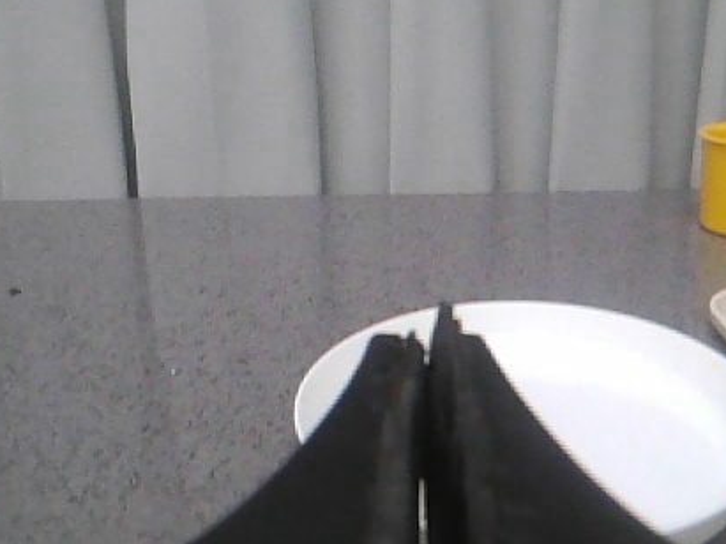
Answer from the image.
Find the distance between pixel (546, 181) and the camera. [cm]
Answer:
72.6 centimeters
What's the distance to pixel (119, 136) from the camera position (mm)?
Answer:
721 millimeters
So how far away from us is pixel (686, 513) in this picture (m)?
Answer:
0.302 meters
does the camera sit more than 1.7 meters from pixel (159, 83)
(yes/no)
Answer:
no
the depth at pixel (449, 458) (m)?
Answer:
0.096 meters
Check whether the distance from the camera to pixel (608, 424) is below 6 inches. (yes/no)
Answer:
no
